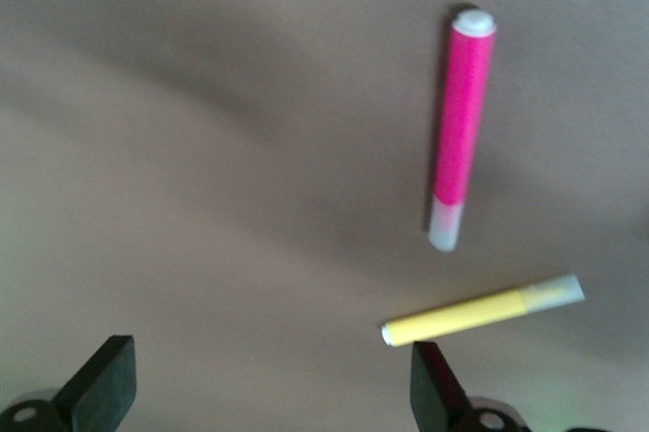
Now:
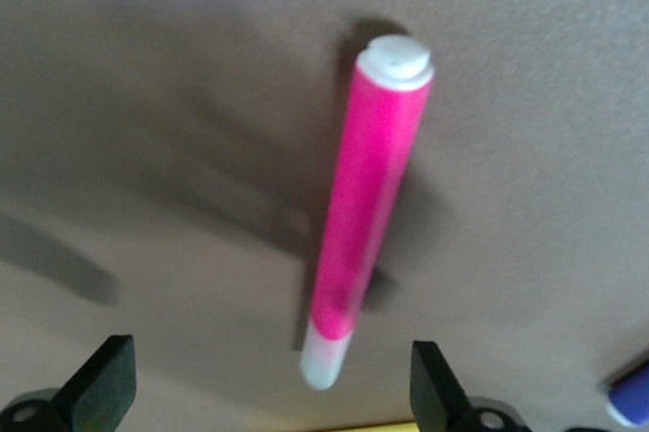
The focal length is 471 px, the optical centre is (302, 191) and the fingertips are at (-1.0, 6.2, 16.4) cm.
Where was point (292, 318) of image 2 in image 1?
[422, 200]
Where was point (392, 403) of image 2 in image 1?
[500, 271]
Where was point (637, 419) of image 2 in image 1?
out of view
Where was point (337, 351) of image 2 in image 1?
[456, 215]
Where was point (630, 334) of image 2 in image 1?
out of view
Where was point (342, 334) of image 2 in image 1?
[458, 200]
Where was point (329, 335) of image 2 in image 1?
[450, 202]
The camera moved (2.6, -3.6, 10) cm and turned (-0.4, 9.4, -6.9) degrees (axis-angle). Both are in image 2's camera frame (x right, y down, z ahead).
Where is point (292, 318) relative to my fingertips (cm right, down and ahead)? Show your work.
In image 1: (422, 200)
Lens distortion: small
Without the rotation = (422, 200) rotated by (0.4, -9.4, 6.9) degrees = (341, 206)
Parallax in y = 206 - 318 = -112 px
Pixels from centre = 206 - 191 = 15 px
Depth = (focal length * move down - pixels from centre * move ahead) / parallax = (471 * (-3.6) - 15 * 10) / (-112) = (-1695.6 - 150) / (-112) = -1845.6 / (-112) = 16.5 cm
Right of the camera = (x - centre x) * depth / focal length = (292 - 302) * 16.5 / 471 = -0.4 cm
Down from the camera = (y - centre y) * depth / focal length = (318 - 191) * 16.5 / 471 = 4.4 cm
From the fingertips = (right, down, depth) - fingertips = (-0.4, 4.4, 16.5) - (-1.0, 6.2, 16.4) = (0.6, -1.8, 0.1) cm
Between the fingers? maybe
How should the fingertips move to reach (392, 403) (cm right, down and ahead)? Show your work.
In image 1: (500, 271)
Lens distortion: small
Without the rotation = (500, 271) rotated by (0.4, -9.4, 6.9) degrees = (404, 281)
Parallax in y = 281 - 403 = -122 px
Pixels from centre = 281 - 191 = 90 px
Depth = (focal length * move down - pixels from centre * move ahead) / parallax = (471 * (-3.6) - 90 * 10) / (-122) = (-1695.6 - 900) / (-122) = -2595.6 / (-122) = 21.3 cm
Right of the camera = (x - centre x) * depth / focal length = (392 - 302) * 21.3 / 471 = 4.1 cm
Down from the camera = (y - centre y) * depth / focal length = (403 - 191) * 21.3 / 471 = 9.6 cm
From the fingertips = (right, down, depth) - fingertips = (4.1, 9.6, 21.3) - (-1.0, 6.2, 16.4) = (5.1, 3.4, 4.9) cm
Between the fingers? no
